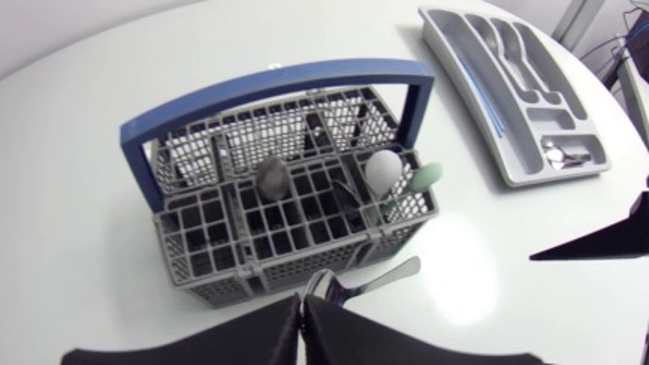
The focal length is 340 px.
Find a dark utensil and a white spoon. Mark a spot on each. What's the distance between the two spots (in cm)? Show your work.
Dark utensil: pixel (274, 178), depth ≈ 25.1 cm
White spoon: pixel (385, 168), depth ≈ 24.5 cm
Offset in the image plane ≈ 8.2 cm
Depth offset = 25.1 − 24.5 = 0.6 cm
Total distance = √(offset in the image plane² + depth offset²) = √(8.2² + 0.6²) = 8.2 cm
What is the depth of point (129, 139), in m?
0.176
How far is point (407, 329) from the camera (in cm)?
33.7
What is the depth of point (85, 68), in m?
0.497
